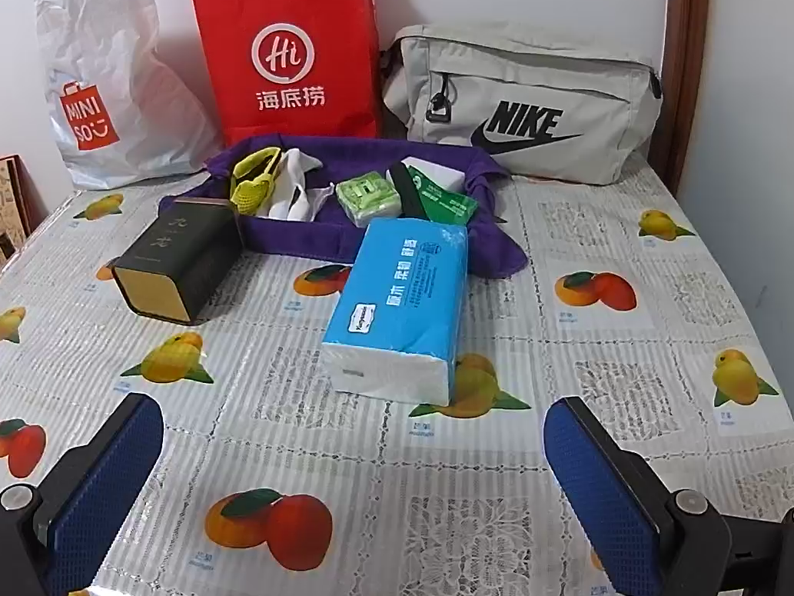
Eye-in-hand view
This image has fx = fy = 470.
Q: Should the camera swing right or left to bring the beige Nike bag at 551,108 toward the centre of the view?
A) left
B) right
A: B
Q: To centre the dark box at 184,254 by extending the frame, which side should I extend, right or left?
A) right
B) left
A: B
Q: On which side should I place a label so it stays clear of the beige Nike bag at 551,108, right or left?
A) left
B) right
A: A
Q: To photograph it on a seamless paper sweep, which of the dark box at 184,254 or the beige Nike bag at 551,108 would need the shorter sheet?
A) the dark box
B) the beige Nike bag
A: A
Q: As a diptych made by cutting this image in two, which panel shows the dark box at 184,254, right or left?
A) right
B) left
A: B
Q: Should the robot plan a narrower path for the blue tissue pack than for the beige Nike bag at 551,108?
A) no
B) yes
A: B
